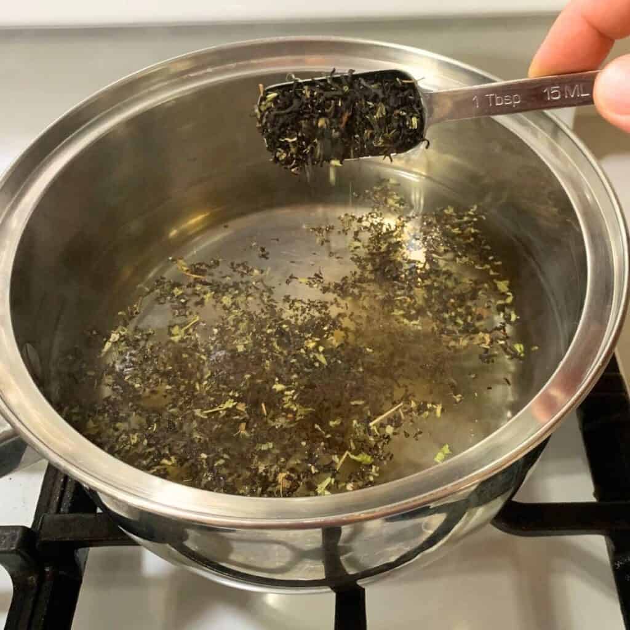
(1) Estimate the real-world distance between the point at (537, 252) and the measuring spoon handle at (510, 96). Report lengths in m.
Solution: 0.065 metres
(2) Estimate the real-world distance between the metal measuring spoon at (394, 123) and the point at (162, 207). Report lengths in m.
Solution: 0.105 metres
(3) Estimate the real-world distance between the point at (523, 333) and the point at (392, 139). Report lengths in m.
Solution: 0.080 metres
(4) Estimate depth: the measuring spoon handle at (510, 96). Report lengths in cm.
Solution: 27.9 centimetres
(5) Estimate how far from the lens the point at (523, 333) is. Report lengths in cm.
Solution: 32.4 centimetres
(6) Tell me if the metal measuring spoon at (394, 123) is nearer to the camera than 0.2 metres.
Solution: Nope
